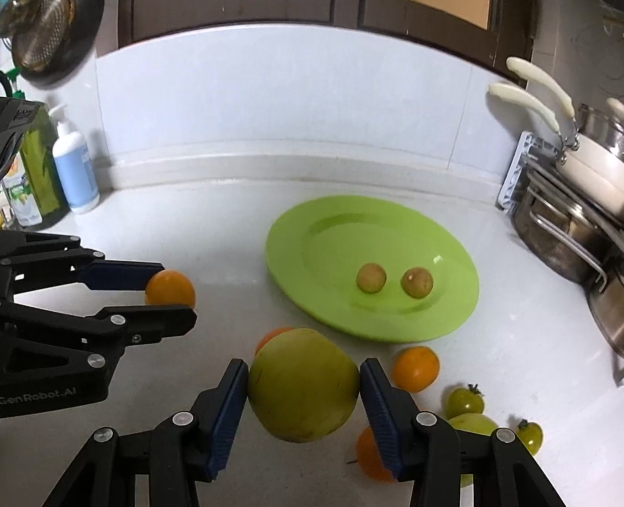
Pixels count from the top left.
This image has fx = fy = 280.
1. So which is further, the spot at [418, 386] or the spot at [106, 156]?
spot at [106, 156]
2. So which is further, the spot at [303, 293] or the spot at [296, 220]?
spot at [296, 220]
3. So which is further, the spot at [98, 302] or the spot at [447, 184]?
spot at [447, 184]
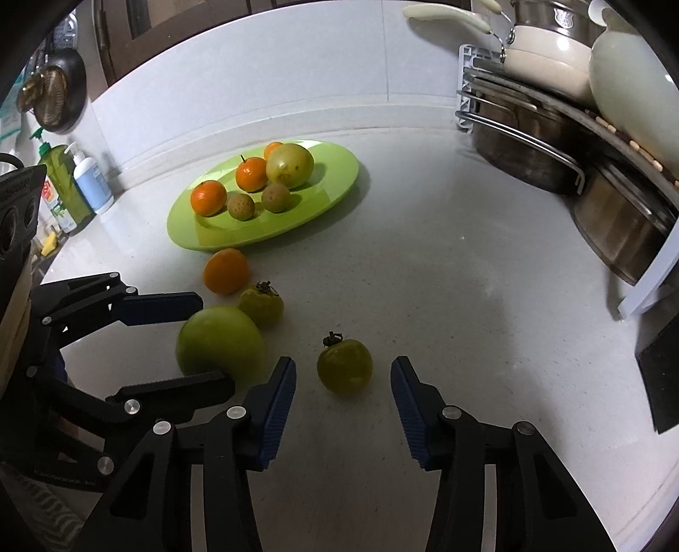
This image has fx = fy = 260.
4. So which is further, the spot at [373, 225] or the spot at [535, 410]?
spot at [373, 225]
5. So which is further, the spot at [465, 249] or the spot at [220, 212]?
spot at [220, 212]
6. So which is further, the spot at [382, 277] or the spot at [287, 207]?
spot at [287, 207]
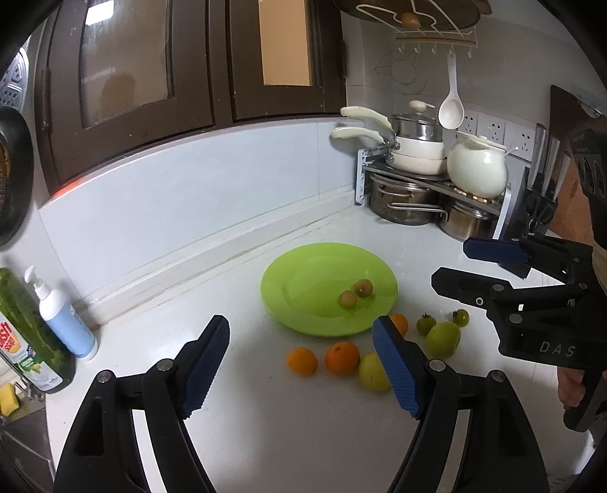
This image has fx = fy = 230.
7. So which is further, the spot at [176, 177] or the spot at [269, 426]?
spot at [176, 177]
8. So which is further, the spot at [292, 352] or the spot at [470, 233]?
spot at [470, 233]
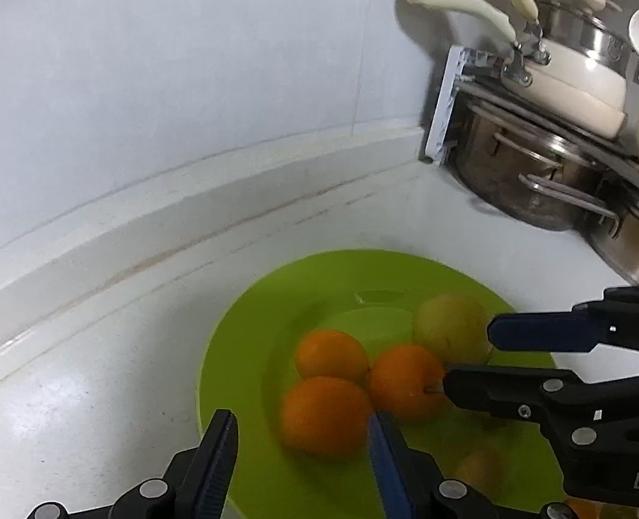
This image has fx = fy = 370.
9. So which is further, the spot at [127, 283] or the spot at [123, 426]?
spot at [127, 283]
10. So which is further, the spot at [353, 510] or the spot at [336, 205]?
spot at [336, 205]
